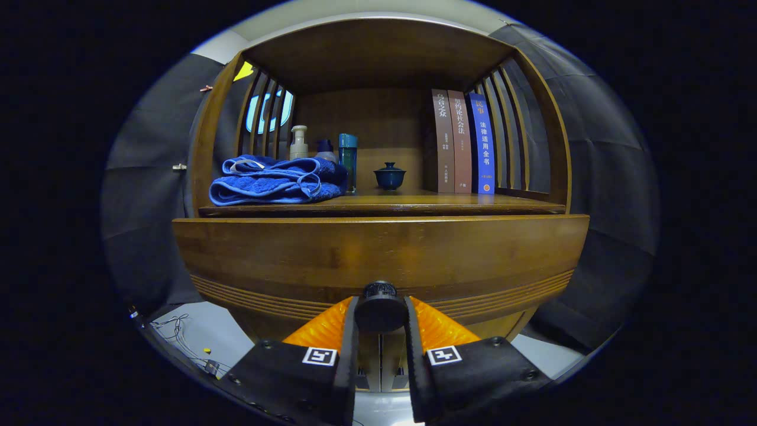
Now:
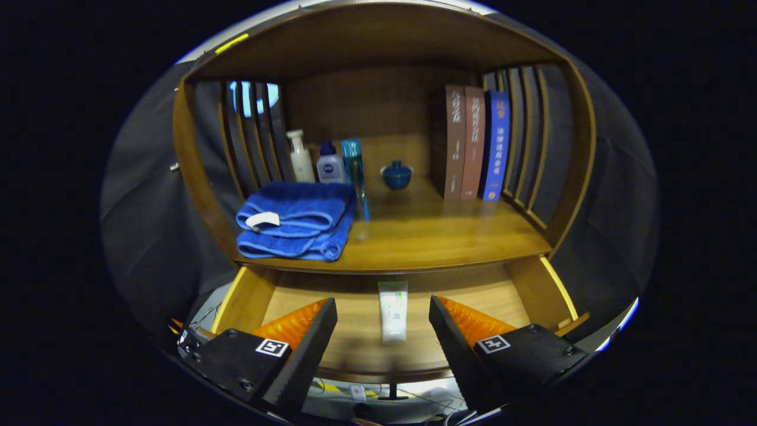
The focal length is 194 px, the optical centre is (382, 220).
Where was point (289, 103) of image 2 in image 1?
[299, 114]
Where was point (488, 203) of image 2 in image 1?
[484, 194]
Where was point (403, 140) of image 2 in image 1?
[396, 152]
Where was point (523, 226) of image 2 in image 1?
[524, 199]
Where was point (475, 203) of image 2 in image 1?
[471, 194]
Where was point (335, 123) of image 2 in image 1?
[335, 133]
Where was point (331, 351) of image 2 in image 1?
hidden
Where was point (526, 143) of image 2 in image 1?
[507, 131]
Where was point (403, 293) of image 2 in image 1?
hidden
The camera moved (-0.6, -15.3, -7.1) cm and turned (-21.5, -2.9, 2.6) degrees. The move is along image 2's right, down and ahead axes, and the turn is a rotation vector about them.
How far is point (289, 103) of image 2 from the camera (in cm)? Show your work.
Match in image 1: (299, 114)
Lens distortion: too large to triangulate
Depth by eye ~ 38.5 cm
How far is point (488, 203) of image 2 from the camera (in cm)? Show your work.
Match in image 1: (484, 194)
Lens distortion: too large to triangulate
Depth by eye ~ 36.2 cm
